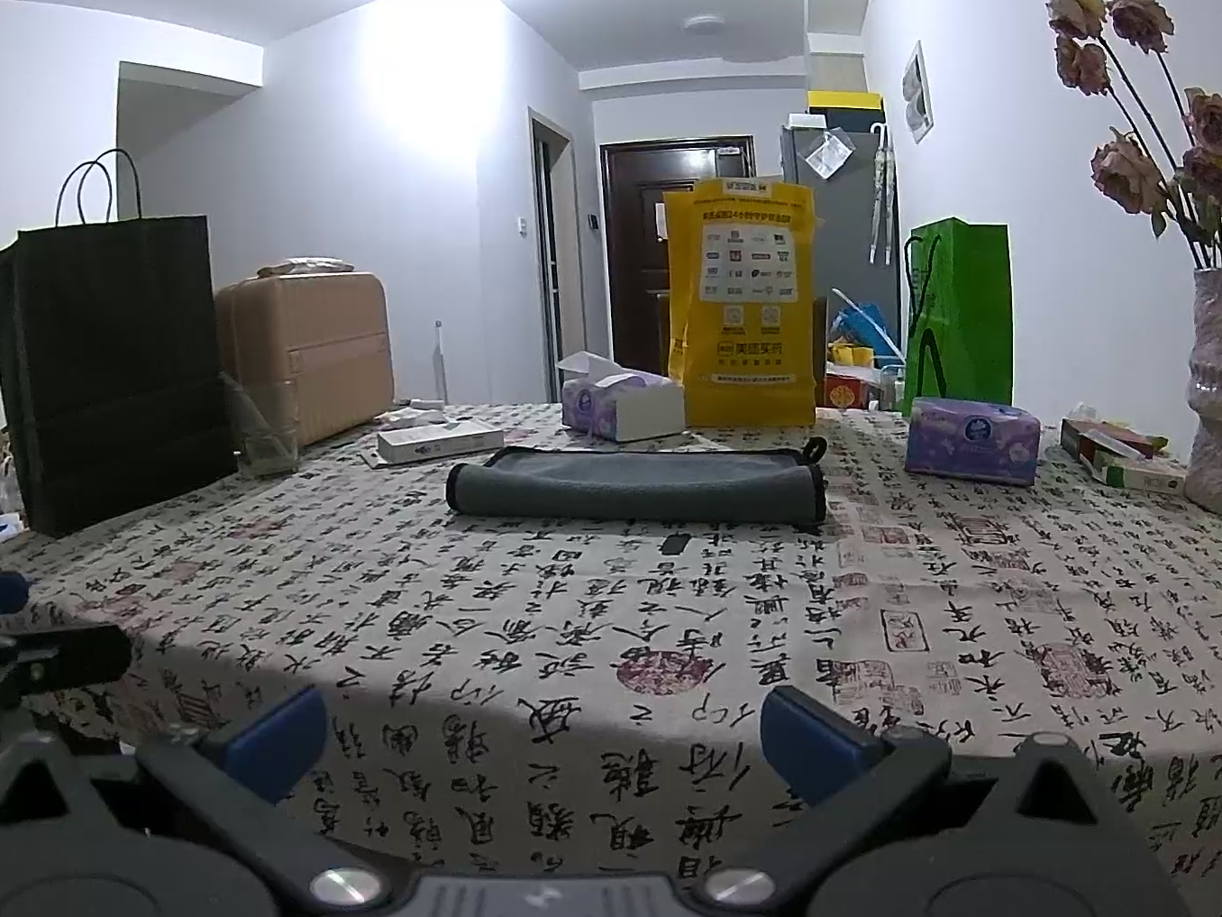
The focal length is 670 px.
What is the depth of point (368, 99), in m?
2.88
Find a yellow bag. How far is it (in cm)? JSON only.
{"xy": [742, 237], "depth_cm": 69.7}
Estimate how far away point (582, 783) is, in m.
0.27
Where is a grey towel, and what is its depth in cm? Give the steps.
Pixel: (522, 481)
Endpoints: (448, 481), (824, 481)
Size in pixels = 824 − 448 = 376 px
Actual size ≈ 28.8 cm
Distance = focal length × actual size ÷ size in pixels = 670 × 28.8 ÷ 376 = 51.3 cm
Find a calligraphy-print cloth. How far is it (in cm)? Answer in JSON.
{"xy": [542, 693], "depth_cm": 28.9}
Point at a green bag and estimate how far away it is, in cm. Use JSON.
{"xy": [962, 331], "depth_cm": 63.9}
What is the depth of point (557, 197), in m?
4.14
